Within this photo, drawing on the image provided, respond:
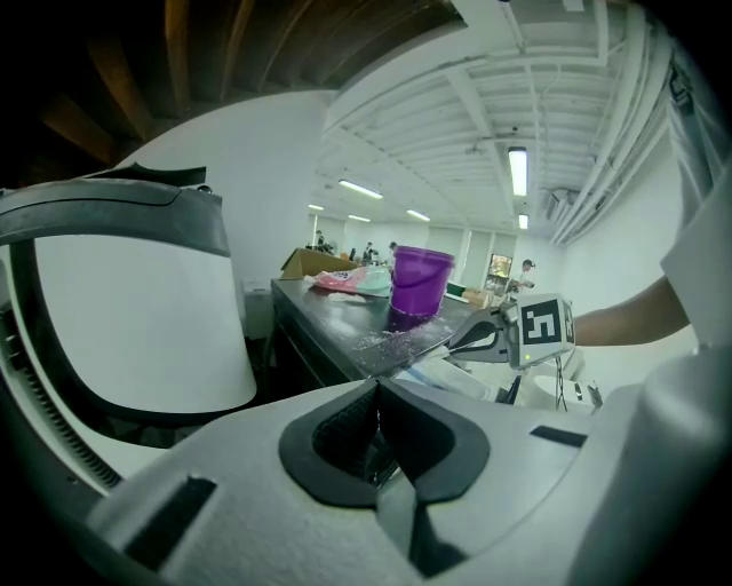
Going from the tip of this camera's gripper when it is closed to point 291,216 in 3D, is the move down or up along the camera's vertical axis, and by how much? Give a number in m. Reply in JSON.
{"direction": "up", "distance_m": 0.713}

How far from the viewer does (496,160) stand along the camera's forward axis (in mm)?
1537

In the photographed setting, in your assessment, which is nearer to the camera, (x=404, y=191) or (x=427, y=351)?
(x=427, y=351)

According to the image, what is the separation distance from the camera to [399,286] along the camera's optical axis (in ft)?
1.436

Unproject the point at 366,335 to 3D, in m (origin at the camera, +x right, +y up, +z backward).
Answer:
(-0.009, -0.074, -0.290)

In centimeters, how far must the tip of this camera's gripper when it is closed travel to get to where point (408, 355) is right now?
15.3

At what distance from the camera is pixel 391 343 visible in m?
0.275

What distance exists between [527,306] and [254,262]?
5.182 feet

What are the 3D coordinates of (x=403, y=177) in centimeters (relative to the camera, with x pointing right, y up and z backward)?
(62.0, 227.7, -303.5)

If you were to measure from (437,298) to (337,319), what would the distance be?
0.249m

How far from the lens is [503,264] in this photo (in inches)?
168.52

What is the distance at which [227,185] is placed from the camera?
0.886 metres

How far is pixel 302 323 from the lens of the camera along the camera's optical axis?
0.337m

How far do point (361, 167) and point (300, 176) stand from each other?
2.268m

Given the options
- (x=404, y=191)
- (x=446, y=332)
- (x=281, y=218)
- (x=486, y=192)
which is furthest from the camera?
(x=404, y=191)

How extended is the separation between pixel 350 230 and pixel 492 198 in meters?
4.177

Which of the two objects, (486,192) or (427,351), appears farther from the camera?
(486,192)

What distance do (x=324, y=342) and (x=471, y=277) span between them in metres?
5.479

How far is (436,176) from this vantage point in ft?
9.435

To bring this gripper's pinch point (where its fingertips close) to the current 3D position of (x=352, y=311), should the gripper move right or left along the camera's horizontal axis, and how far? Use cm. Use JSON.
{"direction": "left", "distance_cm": 5.0}

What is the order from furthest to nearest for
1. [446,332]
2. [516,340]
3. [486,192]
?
1. [486,192]
2. [446,332]
3. [516,340]

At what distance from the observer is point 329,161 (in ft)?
9.230

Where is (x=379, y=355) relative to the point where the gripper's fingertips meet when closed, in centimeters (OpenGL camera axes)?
(0.3, -3.7, -13.0)

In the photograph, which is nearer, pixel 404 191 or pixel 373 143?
pixel 373 143

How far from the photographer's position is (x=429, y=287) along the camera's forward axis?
398 mm

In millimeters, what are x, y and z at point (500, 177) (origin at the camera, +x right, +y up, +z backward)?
(1867, 1673, -1896)

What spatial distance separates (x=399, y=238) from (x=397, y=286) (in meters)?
5.114
